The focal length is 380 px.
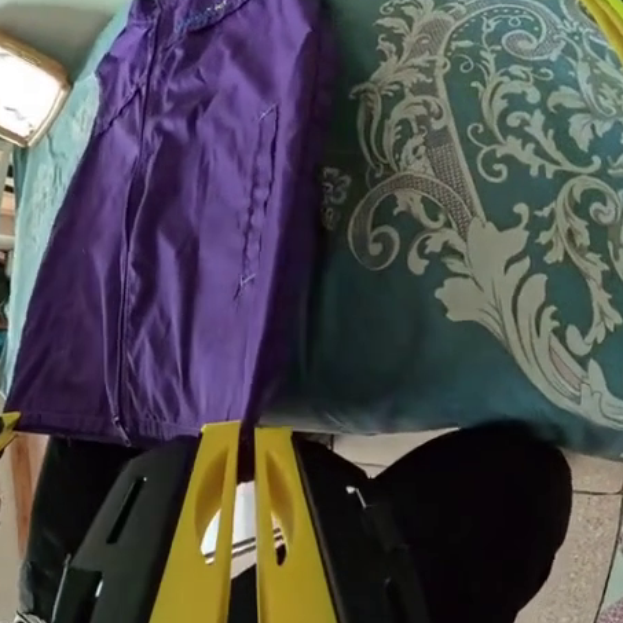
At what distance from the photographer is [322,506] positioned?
81 millimetres

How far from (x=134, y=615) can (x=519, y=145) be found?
0.31 meters

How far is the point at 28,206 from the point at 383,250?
4.342ft

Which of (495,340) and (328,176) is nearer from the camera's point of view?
(495,340)

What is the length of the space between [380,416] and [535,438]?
0.12 meters

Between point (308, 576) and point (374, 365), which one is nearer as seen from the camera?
point (308, 576)

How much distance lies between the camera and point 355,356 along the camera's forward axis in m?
0.29

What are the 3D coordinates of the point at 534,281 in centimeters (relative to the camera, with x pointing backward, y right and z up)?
(-21.5, 13.0, 2.5)

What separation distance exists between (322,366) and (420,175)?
0.534 feet

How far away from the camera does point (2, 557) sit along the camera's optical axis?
2300mm

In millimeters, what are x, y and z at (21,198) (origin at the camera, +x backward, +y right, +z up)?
(-1188, -1025, 505)

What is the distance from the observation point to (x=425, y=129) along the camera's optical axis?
28.7 cm

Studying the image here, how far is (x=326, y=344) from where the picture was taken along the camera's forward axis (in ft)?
1.00

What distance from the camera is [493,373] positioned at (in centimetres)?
22.2

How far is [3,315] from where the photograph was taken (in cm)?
224.1

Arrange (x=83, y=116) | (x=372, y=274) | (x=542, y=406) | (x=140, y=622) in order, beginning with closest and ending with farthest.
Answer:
(x=140, y=622)
(x=542, y=406)
(x=372, y=274)
(x=83, y=116)

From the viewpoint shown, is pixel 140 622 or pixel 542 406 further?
pixel 542 406

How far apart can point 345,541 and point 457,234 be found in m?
0.23

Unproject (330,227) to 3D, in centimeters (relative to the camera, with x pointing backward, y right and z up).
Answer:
(-32.2, 1.6, 6.9)

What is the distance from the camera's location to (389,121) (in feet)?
1.01

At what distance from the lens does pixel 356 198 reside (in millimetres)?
314

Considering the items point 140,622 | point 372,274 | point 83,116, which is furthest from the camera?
point 83,116

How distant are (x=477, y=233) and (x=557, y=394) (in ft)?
0.35
